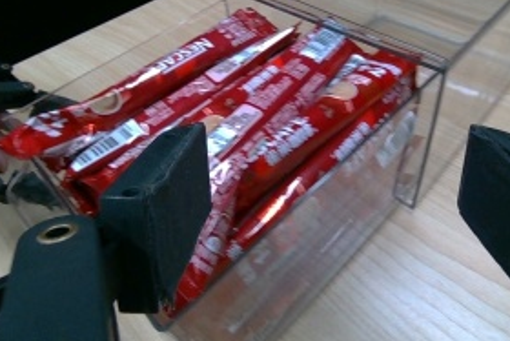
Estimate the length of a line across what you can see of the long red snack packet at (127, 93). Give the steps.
Actual size ≈ 14.7 cm
Opposite edges: (11, 154), (268, 21)
Size in the image = √((268 − 11)² + (154 − 21)²) = 289 px
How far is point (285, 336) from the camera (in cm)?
20.5
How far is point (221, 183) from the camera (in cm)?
15.1
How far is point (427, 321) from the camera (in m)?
0.21
